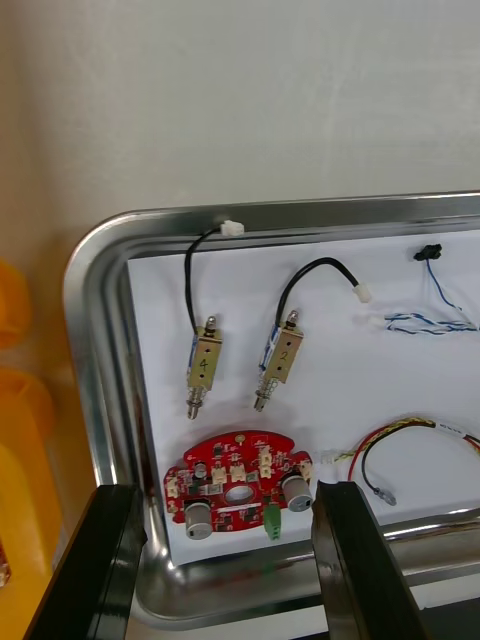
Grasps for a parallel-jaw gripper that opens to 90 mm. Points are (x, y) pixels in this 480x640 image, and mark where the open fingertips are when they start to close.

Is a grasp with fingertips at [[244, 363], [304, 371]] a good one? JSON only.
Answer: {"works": true}

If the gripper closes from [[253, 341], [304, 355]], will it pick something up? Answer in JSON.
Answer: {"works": true}

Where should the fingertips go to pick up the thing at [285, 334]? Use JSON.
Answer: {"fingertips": [[248, 348], [309, 356]]}

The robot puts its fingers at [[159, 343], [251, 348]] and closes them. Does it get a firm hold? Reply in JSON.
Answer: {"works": true}

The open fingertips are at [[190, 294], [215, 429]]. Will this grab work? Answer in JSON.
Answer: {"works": false, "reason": "blocked"}

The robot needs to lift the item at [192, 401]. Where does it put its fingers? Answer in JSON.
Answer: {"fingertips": [[168, 360], [236, 358]]}

